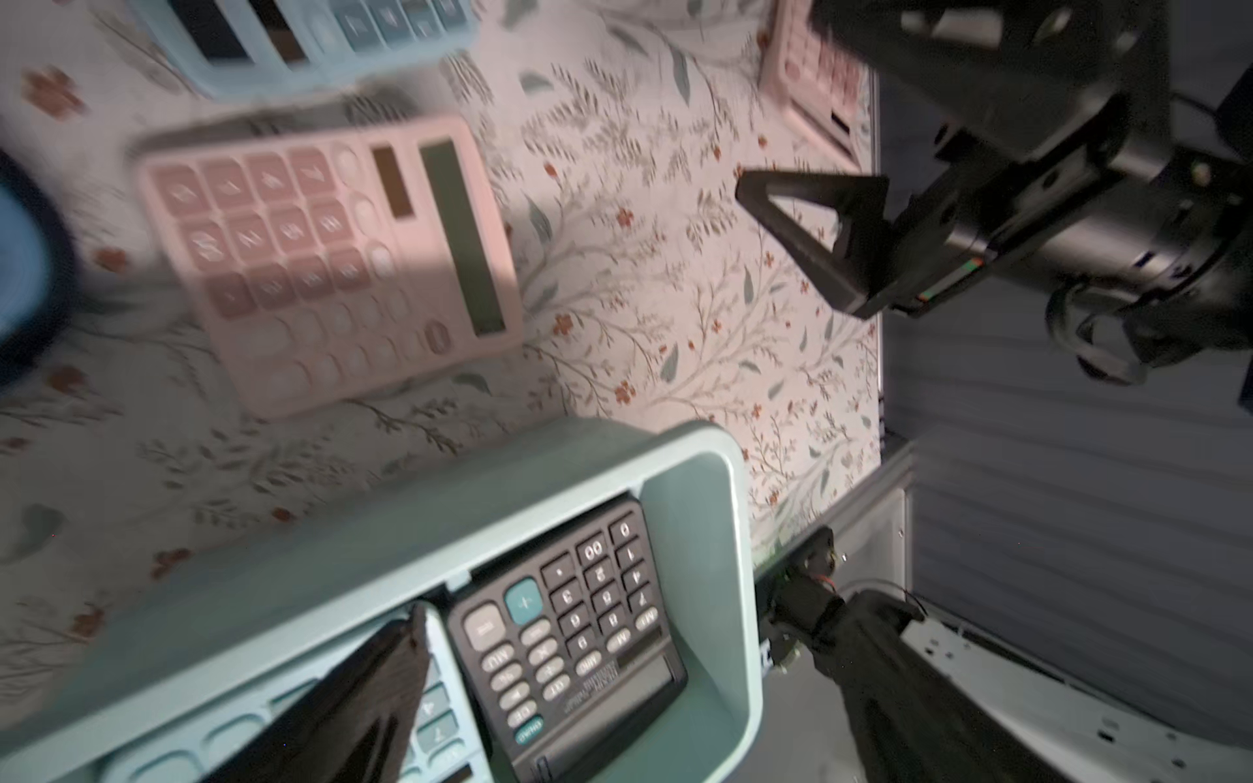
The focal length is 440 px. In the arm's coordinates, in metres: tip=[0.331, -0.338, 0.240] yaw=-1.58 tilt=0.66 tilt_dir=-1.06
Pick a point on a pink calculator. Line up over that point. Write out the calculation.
Pink calculator: pixel (337, 246)
Going straight down, the gripper lands at: (498, 504)
Gap right in the image: about -0.040 m
Gap up in the image: about 0.098 m
Image right, in the arm's axes = (cos(yaw), sin(yaw)) = (cos(-1.58), sin(-1.58)) = (-0.009, -1.000)
Image up, in the arm's axes = (-sin(yaw), cos(yaw)) = (1.000, -0.009)
Move = gap right * image right + gap up * image up = -0.040 * (-0.009, -1.000) + 0.098 * (1.000, -0.009) = (0.098, 0.039) m
Goal = tip + move = (0.331, -0.338) + (0.098, 0.039) = (0.429, -0.299) m
Distance to move = sqrt(0.098^2 + 0.039^2) = 0.105 m
Already lined up (within 0.02 m)? 0.105 >= 0.02, so no
